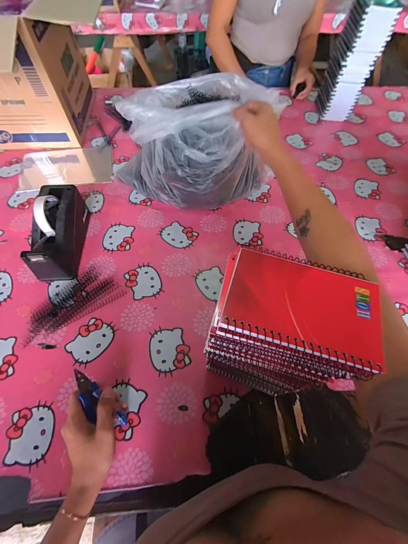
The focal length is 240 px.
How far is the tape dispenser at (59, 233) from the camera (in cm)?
51.5
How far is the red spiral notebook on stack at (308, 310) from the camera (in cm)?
20.7
